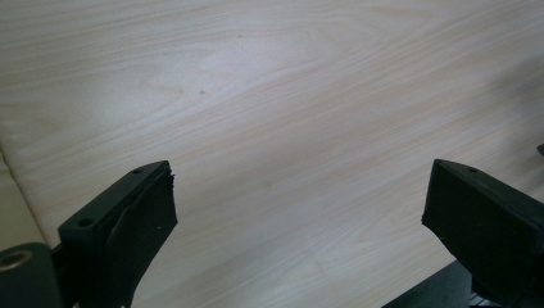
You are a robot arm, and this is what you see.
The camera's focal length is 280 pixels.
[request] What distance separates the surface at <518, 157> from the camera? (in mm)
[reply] 306
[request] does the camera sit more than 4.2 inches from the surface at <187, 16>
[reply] Yes
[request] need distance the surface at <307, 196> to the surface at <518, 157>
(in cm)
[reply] 25.8
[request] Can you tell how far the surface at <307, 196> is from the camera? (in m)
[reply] 0.232
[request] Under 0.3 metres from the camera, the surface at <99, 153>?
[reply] Yes
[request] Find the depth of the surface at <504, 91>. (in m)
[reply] 0.294
